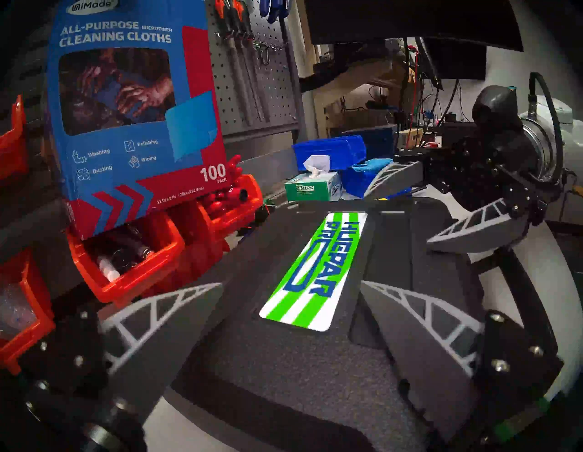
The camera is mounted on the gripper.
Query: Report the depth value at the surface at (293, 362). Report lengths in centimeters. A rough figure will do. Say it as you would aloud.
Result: nine centimetres
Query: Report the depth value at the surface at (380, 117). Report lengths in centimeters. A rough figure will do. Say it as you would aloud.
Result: one hundred three centimetres
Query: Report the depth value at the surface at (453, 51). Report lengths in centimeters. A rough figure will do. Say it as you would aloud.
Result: one hundred thirty-eight centimetres
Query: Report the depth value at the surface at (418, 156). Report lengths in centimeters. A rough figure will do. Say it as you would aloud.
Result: twenty-two centimetres
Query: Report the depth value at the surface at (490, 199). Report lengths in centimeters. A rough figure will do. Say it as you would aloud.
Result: eighteen centimetres
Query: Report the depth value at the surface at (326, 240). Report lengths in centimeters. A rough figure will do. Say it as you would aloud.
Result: nineteen centimetres
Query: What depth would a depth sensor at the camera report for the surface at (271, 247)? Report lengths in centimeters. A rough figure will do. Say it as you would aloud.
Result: nineteen centimetres
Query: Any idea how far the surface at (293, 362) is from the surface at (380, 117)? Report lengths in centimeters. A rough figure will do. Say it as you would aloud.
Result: one hundred twenty centimetres
